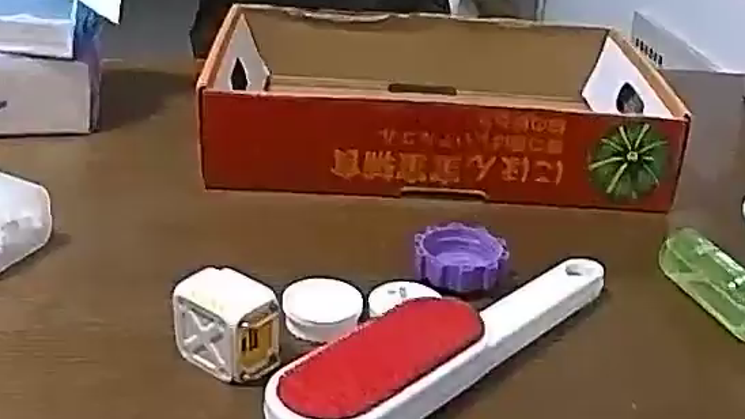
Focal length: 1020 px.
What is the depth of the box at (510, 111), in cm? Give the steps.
True span: about 32.4 cm
Opposite edges: (199, 95), (688, 121)
Apparent span = sqrt((688 - 199)^2 + (121 - 95)^2) = 490 px
Distance = focal length * true span / apparent span = 1020 * 32.4 / 490 = 67.4 cm
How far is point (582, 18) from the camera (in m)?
2.148
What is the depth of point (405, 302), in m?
0.508
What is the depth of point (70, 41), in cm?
72.6
